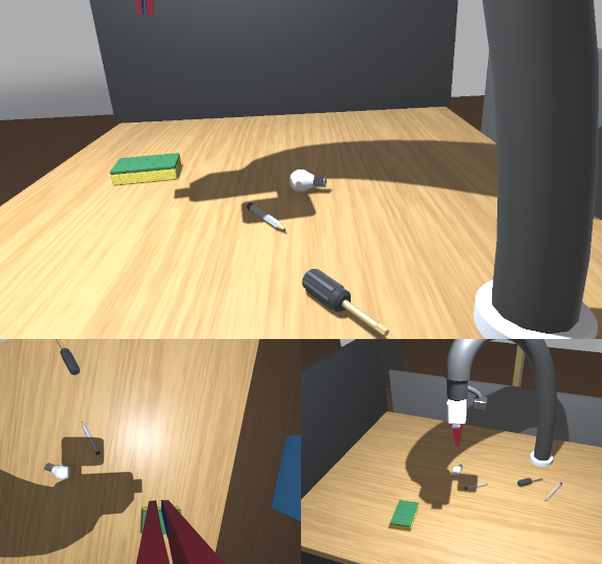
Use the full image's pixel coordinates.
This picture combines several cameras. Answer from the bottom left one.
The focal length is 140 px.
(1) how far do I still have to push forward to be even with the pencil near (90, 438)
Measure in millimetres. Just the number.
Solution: 237
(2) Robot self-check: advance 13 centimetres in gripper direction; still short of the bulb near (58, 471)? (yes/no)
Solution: yes
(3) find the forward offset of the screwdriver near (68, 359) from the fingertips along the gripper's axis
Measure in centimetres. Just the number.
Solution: 22.7
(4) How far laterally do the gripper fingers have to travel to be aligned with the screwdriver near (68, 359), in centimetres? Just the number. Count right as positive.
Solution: -17.7
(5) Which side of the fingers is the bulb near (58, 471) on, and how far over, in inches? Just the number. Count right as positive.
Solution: -8.0
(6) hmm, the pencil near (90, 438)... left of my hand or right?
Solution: left
